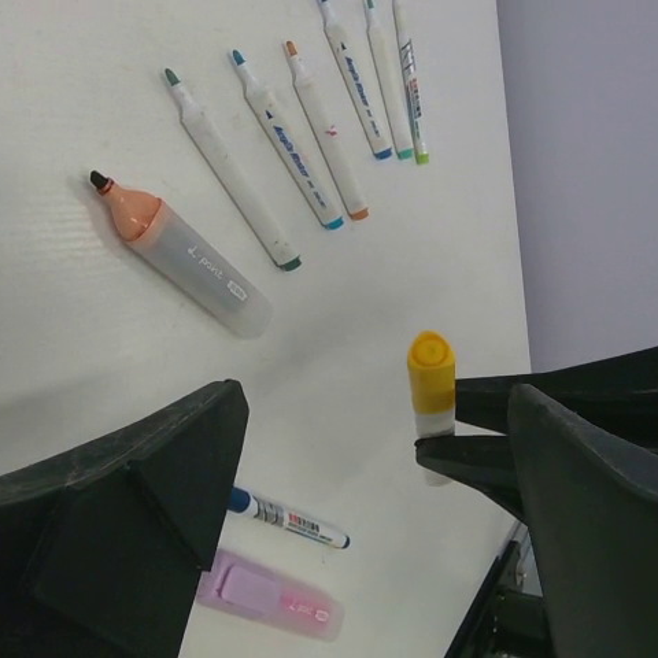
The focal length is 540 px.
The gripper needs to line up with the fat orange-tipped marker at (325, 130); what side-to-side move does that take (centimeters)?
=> 3.7 cm to the left
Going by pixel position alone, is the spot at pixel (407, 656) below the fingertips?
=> Yes
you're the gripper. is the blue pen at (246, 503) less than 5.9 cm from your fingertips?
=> No
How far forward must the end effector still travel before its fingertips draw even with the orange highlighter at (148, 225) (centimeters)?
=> 8.1 cm
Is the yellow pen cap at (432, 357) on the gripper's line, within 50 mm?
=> Yes
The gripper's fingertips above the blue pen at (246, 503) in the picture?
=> Yes
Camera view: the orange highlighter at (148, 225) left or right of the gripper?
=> Left
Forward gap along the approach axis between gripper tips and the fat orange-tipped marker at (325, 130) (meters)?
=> 0.213 m
